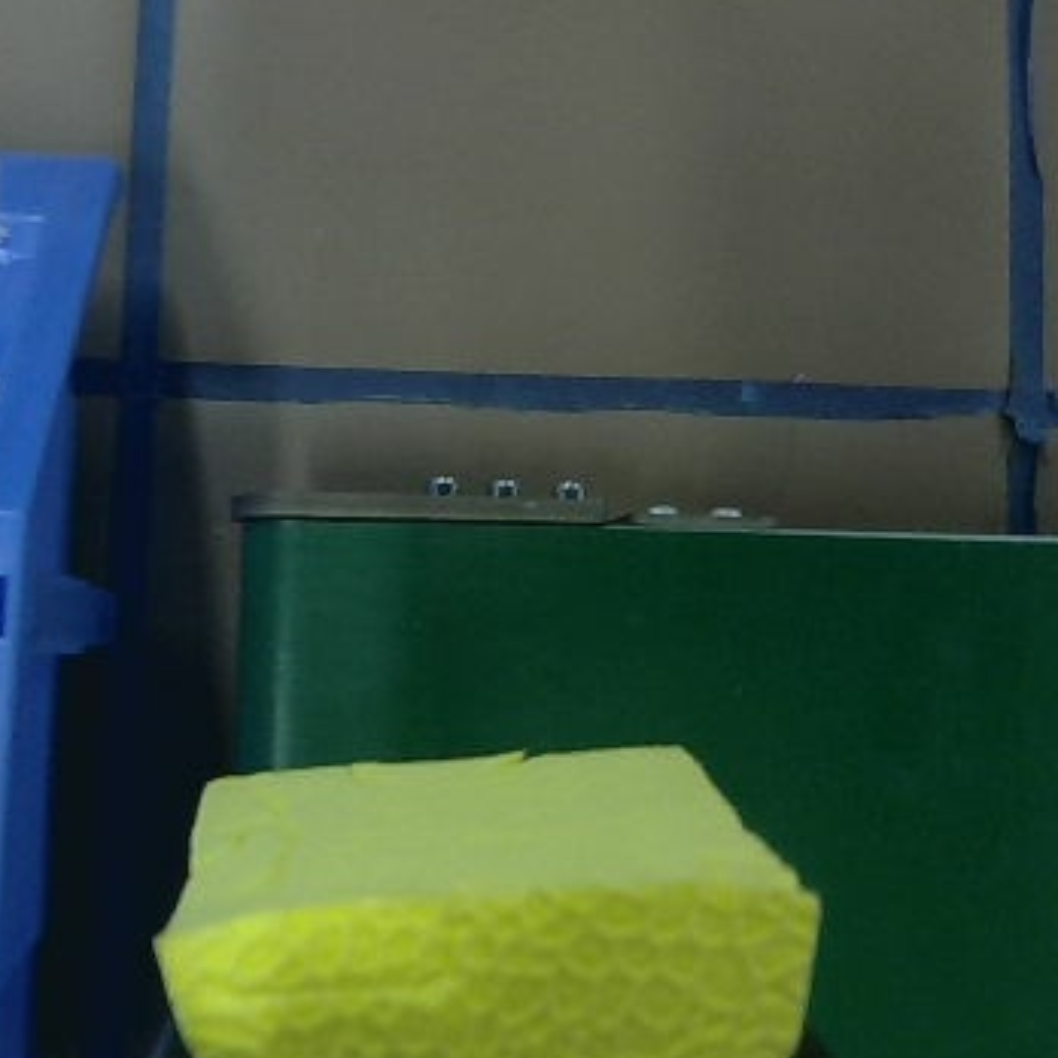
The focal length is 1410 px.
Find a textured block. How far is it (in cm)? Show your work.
Pixel: (490, 992)
Endpoints: (168, 998), (810, 998)
Apparent size = 810 - 168 = 642 px
Real size ≈ 5.6 cm
Distance = focal length * real size / apparent size = 1410 * 5.6 / 642 = 12.3 cm
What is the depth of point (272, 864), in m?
0.134
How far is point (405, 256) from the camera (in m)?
0.376
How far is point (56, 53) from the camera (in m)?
0.375
